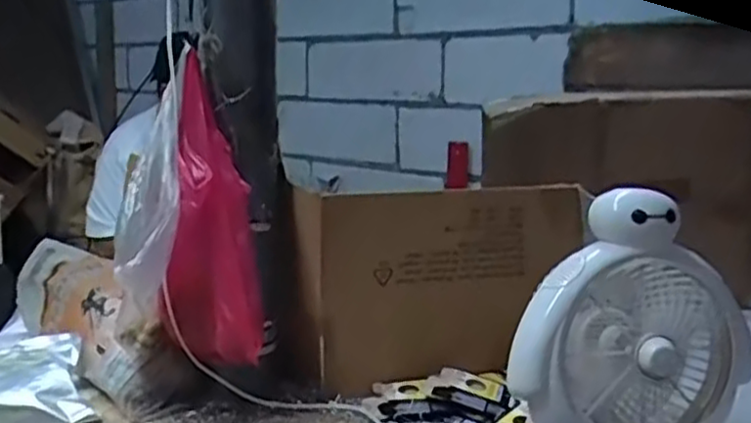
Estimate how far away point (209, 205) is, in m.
0.732
